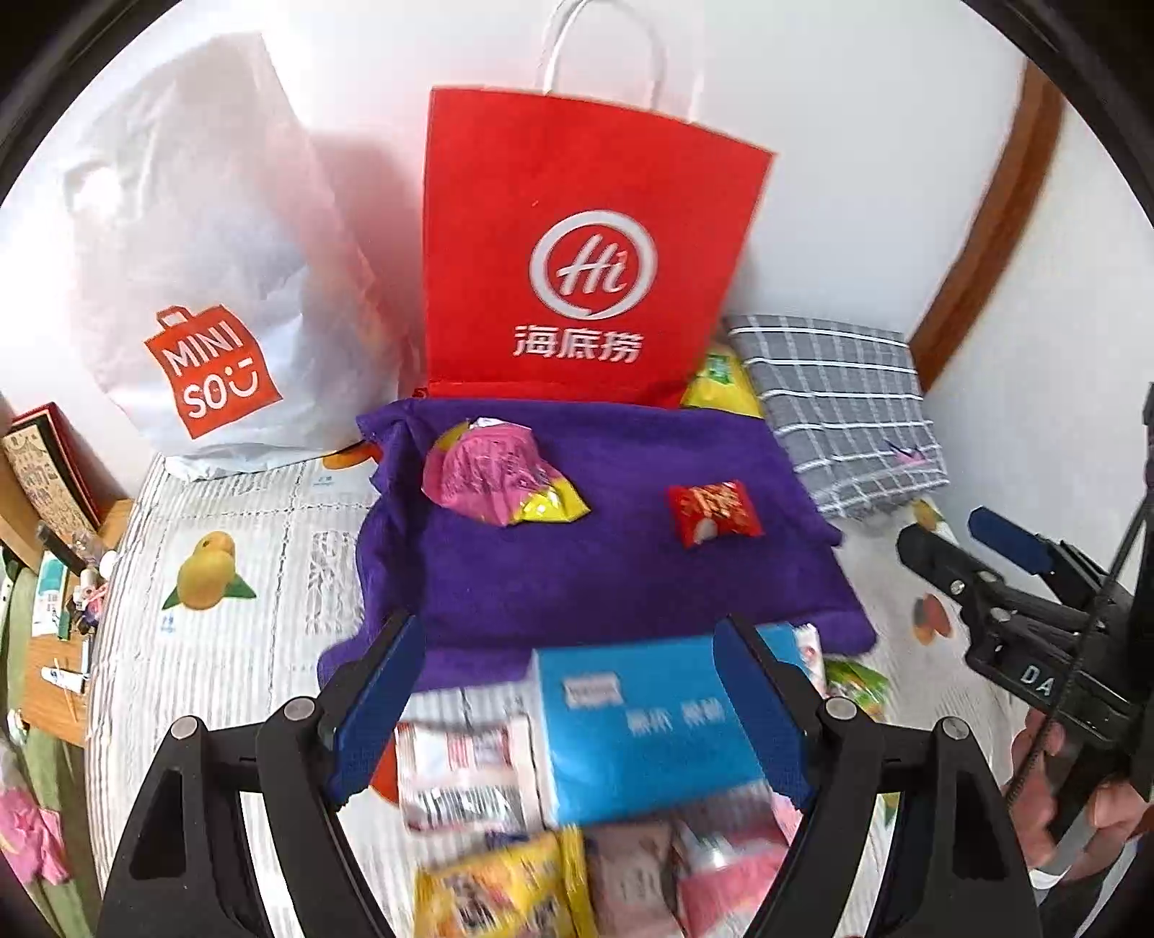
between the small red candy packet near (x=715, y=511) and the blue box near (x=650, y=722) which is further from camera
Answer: The small red candy packet
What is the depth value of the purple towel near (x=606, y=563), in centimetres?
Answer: 30.3 centimetres
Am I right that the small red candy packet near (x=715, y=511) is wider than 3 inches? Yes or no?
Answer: No
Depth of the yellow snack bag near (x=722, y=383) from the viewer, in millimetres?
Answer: 397 millimetres
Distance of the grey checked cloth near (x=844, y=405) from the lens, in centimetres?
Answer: 42.5 centimetres
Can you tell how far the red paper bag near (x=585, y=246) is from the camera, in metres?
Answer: 0.251 metres
